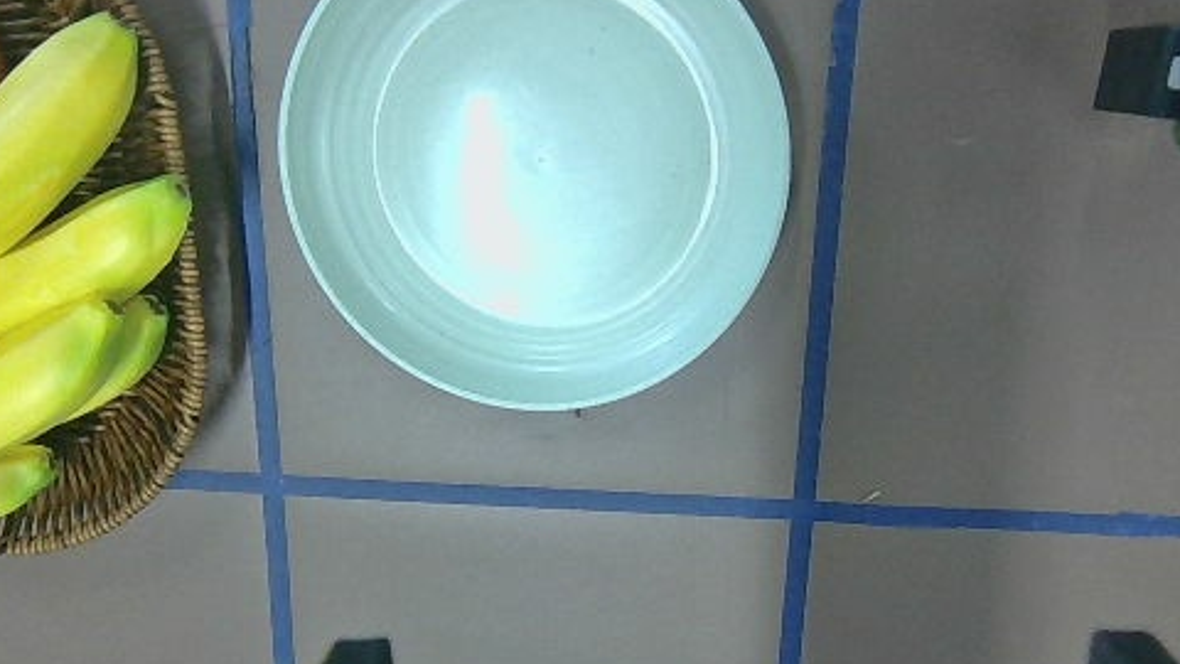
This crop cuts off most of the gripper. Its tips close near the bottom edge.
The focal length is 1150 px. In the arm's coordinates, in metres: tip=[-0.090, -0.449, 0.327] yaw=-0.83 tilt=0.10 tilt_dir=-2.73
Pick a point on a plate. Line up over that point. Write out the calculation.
Plate: at (534, 136)
Where the gripper would land: (726, 245)
Offset right in the image ≈ -0.075 m
Offset up in the image ≈ 0.042 m
Image right, in the arm's axes = (cos(yaw), sin(yaw)) = (cos(-0.83), sin(-0.83)) = (0.675, -0.738)
Image up, in the arm's axes = (-sin(yaw), cos(yaw)) = (0.738, 0.675)
Move = offset right · image right + offset up · image up = -0.075 · (0.675, -0.738) + 0.042 · (0.738, 0.675) = (-0.020, 0.084) m
Goal = tip + move = (-0.090, -0.449) + (-0.020, 0.084) = (-0.110, -0.365) m
Length of the move = √((-0.020)² + 0.084²) = 0.086 m
Already lined up (within 0.02 m)? 0.086 ≥ 0.02, so no
